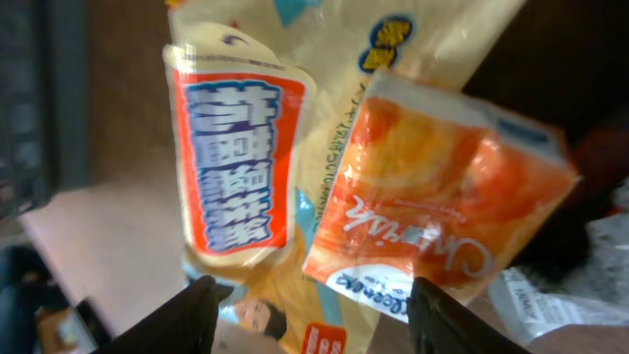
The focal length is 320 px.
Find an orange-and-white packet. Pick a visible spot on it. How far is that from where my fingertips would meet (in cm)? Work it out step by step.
Where the fingertips would meet: at (310, 293), depth ≈ 9.5 cm
Orange-and-white packet: at (457, 175), depth ≈ 7.5 cm
Ahead = object depth - fingertip depth = 7.5 - 9.5 = -2.0 cm
Right of the fingertips ≈ 3.5 cm
Down from the fingertips ≈ -3.5 cm
Straight-line distance = √(ahead² + right² + down²) = √((-2.0)² + 3.5² + (-3.5)²) = 5.3 cm
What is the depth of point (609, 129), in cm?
9.1
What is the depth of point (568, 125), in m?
0.099
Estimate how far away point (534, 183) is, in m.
0.070
